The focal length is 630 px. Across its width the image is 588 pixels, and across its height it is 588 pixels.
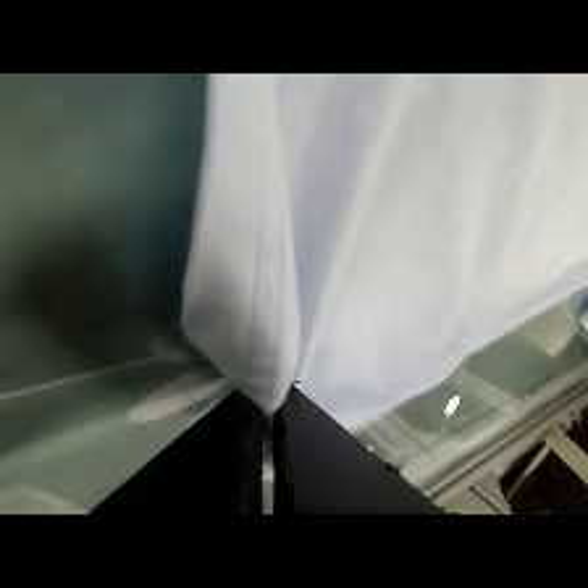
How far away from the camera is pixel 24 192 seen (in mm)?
88

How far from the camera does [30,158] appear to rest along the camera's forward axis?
0.086 metres

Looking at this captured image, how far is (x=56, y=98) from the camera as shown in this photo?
0.083 metres

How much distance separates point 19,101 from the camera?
0.080 meters

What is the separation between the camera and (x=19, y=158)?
85 millimetres

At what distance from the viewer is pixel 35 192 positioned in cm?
8.9
